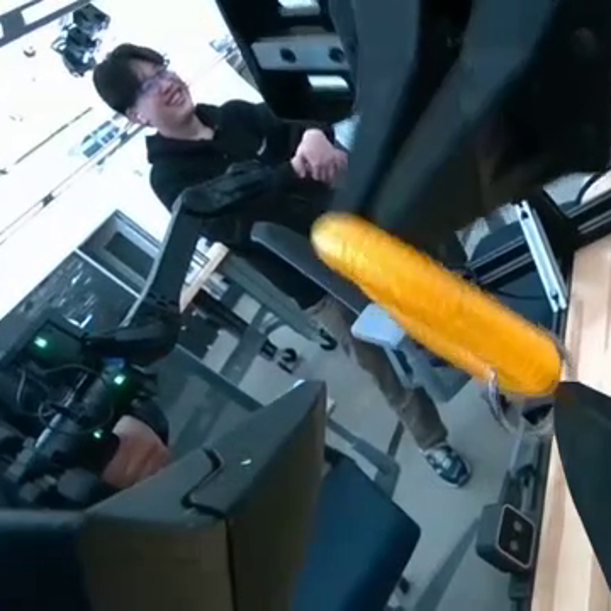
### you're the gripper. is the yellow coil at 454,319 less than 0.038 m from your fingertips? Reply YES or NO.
YES

